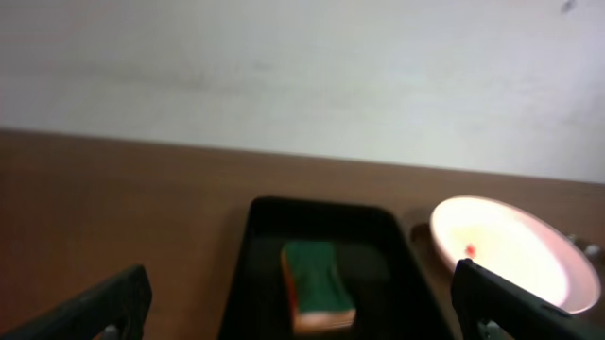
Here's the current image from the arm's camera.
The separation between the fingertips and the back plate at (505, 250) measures 42.7 centimeters.
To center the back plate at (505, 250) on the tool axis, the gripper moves 27.3 centimeters right and 20.8 centimeters down.
